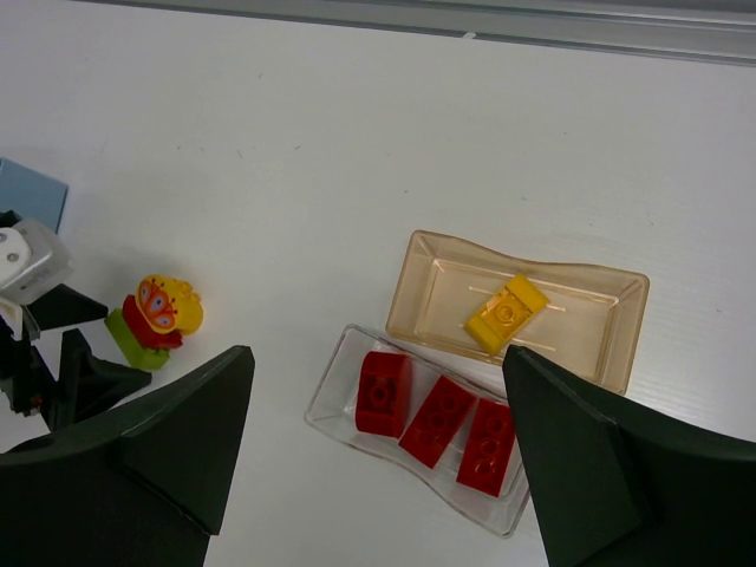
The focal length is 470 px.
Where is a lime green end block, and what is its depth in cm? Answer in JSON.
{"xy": [145, 359], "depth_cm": 43.1}
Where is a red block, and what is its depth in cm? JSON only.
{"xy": [442, 414], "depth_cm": 34.5}
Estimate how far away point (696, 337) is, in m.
0.331
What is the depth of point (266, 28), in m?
0.496
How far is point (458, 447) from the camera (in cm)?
36.2
